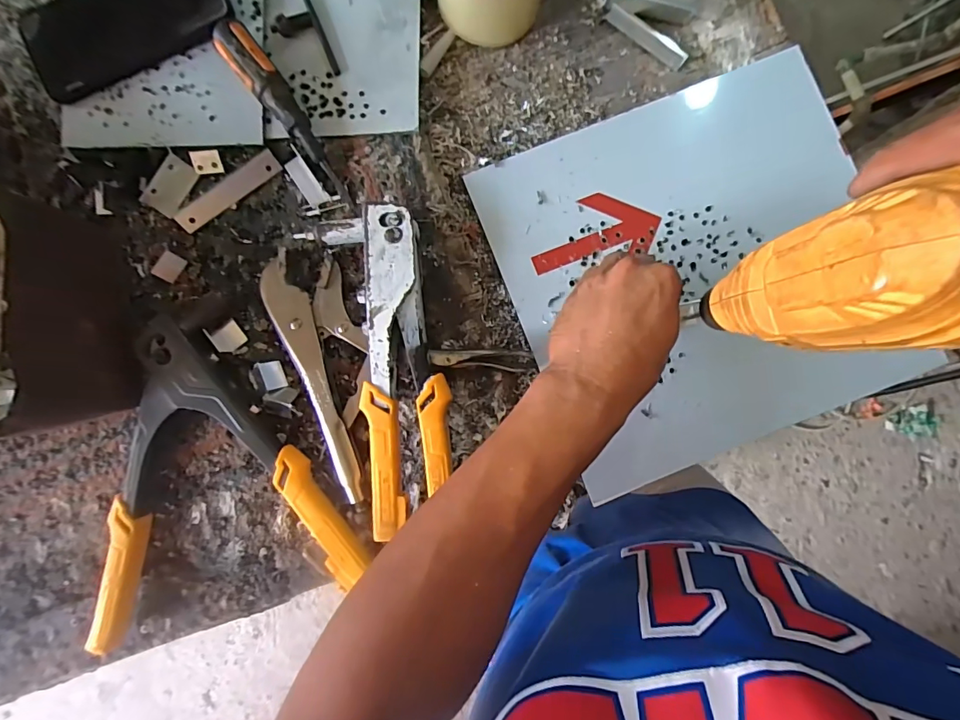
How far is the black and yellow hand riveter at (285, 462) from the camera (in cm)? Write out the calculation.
Opposite edges: (168, 315), (94, 655)
Actual span across the line of sight ≈ 25.9 cm
Apparent span = √((168 − 94)² + (655 − 315)²) = 348 px
Focal length ≈ 460 px
Depth = focal length × actual span / apparent span = 460 × 25.9 / 348 = 34.2 cm
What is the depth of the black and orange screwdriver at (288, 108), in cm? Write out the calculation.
Opposite edges: (215, 26), (355, 204)
Actual span across the line of sight ≈ 18.0 cm
Apparent span = √((355 − 215)² + (204 − 26)²) = 226 px
Depth = focal length × actual span / apparent span = 460 × 18.0 / 226 = 36.6 cm
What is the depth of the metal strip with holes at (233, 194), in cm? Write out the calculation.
Opposite edges: (179, 225), (275, 157)
Actual span across the line of sight ≈ 9.6 cm
Apparent span = √((275 − 179)² + (225 − 157)²) = 118 px
Depth = focal length × actual span / apparent span = 460 × 9.6 / 118 = 37.4 cm
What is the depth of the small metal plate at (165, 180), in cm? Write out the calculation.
Opposite edges: (186, 163), (154, 209)
Actual span across the line of sight ≈ 4.6 cm
Apparent span = √((186 − 154)² + (209 − 163)²) = 56 px
Depth = focal length × actual span / apparent span = 460 × 4.6 / 56 = 37.8 cm
